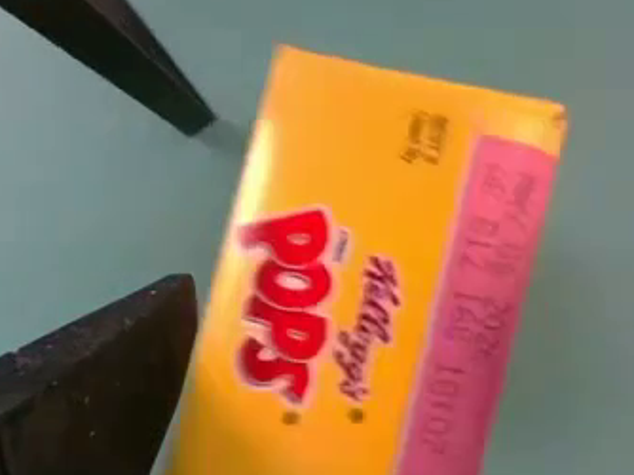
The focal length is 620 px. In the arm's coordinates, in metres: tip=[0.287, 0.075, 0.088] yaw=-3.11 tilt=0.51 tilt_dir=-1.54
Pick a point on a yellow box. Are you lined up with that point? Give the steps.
Yellow box: pixel (369, 289)
Where the gripper would land: (424, 303)
Gap right in the image: about -0.010 m
Gap up in the image: about 0.002 m
Image right, in the arm's axes = (cos(yaw), sin(yaw)) = (cos(-3.11), sin(-3.11)) = (-1.000, -0.032)
Image up, in the arm's axes = (-sin(yaw), cos(yaw)) = (0.032, -1.000)
Move = gap right * image right + gap up * image up = -0.010 * (-1.000, -0.032) + 0.002 * (0.032, -1.000) = (0.010, -0.002) m
Target = tip + move = (0.287, 0.075) + (0.010, -0.002) = (0.297, 0.073) m
Length of the move = sqrt(0.010^2 + (-0.002)^2) = 0.010 m
Lined up (within 0.02 m)? 0.010 < 0.02, so yes
